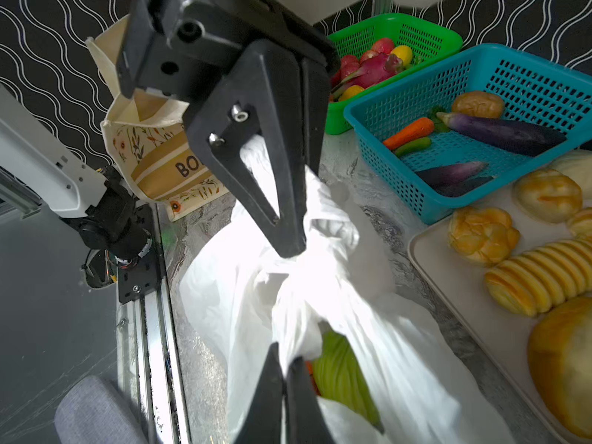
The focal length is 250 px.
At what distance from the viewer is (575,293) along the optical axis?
0.319 meters

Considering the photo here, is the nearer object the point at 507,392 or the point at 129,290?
the point at 507,392

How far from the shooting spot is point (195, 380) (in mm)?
347

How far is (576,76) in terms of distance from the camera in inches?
16.51

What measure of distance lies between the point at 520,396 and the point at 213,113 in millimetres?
413

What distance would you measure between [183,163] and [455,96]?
0.581 meters

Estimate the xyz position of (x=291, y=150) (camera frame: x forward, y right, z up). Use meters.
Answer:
(0.102, -0.002, 0.028)

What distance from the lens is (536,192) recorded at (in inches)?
15.34

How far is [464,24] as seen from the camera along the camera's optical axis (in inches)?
21.40

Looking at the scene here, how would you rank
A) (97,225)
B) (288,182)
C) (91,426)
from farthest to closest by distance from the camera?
(97,225) > (91,426) > (288,182)

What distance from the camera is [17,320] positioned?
0.423 m

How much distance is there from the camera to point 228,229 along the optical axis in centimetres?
16.0

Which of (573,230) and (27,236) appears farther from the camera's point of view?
(27,236)

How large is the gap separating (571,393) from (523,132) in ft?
1.226

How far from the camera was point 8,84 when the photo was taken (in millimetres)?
440

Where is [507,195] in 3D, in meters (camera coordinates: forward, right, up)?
(0.427, 0.348, 0.042)

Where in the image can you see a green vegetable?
[345, 373]

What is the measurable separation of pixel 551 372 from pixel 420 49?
653mm
